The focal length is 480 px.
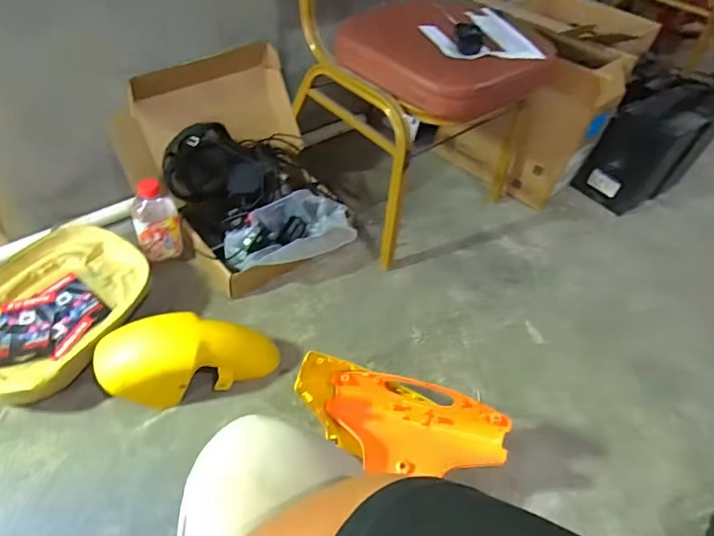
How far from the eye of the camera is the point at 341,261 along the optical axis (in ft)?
3.80

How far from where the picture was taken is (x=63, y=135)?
0.99 m

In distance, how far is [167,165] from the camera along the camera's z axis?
105.2 centimetres

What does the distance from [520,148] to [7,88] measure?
1.19m

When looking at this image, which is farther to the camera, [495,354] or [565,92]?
[565,92]

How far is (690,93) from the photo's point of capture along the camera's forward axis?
4.570 ft

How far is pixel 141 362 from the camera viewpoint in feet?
2.66

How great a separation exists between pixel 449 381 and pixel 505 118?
26.85 inches

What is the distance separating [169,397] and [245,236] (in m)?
0.39

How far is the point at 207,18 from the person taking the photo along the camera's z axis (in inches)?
44.03

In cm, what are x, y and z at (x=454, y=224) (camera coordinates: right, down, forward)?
(27.1, -12.4, 138.4)

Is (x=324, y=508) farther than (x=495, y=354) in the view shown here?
No

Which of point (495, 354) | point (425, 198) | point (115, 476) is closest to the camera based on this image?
point (115, 476)

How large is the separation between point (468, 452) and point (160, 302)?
27.62 inches

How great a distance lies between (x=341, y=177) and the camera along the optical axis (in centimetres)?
140.6

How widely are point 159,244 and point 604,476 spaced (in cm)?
99.5

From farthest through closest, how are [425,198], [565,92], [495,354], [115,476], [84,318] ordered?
[425,198]
[565,92]
[495,354]
[84,318]
[115,476]

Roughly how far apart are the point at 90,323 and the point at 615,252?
1260 mm

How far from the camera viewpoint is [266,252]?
1.04 m

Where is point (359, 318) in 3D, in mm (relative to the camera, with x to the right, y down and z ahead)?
(2, 113, 1075)

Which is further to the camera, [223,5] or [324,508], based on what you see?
[223,5]

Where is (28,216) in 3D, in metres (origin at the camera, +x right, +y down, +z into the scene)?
(-0.726, -0.114, 0.984)

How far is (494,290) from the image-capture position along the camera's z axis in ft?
3.81
